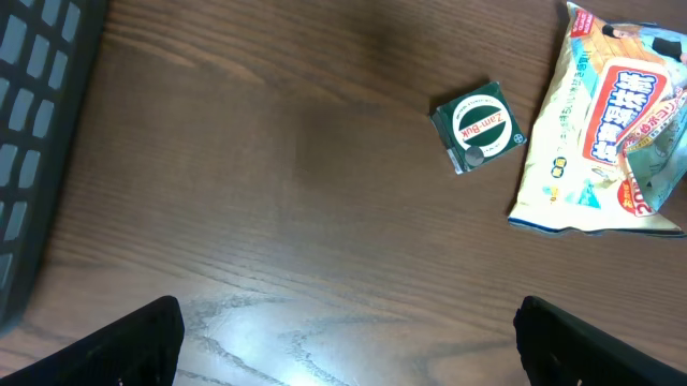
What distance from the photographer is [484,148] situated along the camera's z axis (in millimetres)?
305

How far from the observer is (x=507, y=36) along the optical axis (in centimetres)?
34.1

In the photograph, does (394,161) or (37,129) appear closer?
(37,129)

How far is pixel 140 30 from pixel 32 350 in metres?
0.274

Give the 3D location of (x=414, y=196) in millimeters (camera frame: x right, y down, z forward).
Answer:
(63, 3, 320)

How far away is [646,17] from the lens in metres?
0.365

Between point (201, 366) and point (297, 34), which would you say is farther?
point (297, 34)

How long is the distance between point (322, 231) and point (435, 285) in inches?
4.51

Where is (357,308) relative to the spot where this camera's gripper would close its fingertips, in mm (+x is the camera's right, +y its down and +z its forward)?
(11, 67, 212)

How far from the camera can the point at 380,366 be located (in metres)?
0.307

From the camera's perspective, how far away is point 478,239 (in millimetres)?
325

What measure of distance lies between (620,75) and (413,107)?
0.171 metres

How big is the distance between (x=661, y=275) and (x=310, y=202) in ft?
1.179

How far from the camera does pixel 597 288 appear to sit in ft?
1.109

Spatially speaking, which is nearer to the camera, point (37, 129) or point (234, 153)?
point (37, 129)

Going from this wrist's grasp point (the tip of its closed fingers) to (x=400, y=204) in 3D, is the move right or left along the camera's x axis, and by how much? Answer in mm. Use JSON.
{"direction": "right", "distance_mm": 51}

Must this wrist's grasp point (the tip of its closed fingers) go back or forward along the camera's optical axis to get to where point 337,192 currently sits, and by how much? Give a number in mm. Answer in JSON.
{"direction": "forward", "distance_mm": 216}

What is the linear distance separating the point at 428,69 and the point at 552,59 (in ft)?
0.428

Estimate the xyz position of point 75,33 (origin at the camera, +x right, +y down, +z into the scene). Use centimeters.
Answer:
(-19.9, -11.8, 25.4)

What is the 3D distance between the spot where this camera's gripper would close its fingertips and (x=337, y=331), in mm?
226

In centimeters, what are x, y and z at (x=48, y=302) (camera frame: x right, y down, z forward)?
(-23.7, 8.7, 27.5)

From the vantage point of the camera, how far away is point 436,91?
0.328 m

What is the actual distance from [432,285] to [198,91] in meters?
0.270

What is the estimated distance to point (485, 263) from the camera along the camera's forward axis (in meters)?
0.325

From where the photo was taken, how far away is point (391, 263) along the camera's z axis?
31.4 cm
